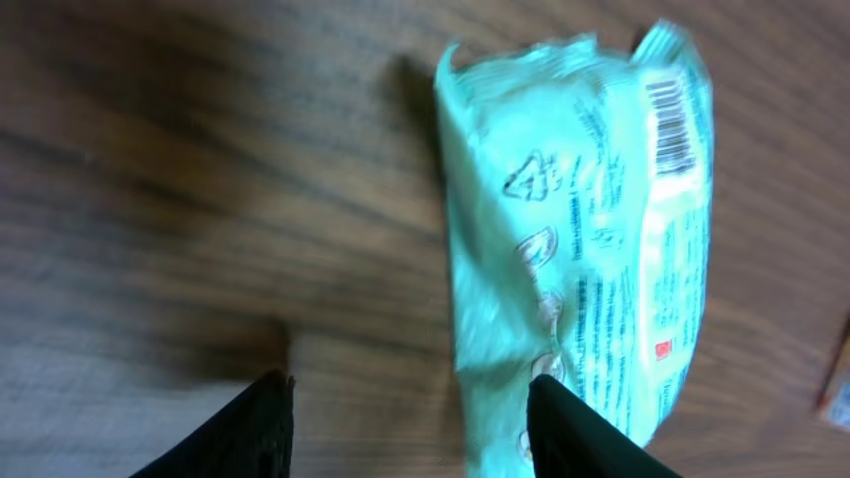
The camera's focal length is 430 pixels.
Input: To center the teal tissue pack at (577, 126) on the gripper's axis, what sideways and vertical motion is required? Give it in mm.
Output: 33mm right, then 55mm up
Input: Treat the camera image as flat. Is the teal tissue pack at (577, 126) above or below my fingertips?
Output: above
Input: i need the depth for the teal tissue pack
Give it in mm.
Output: approx. 90mm
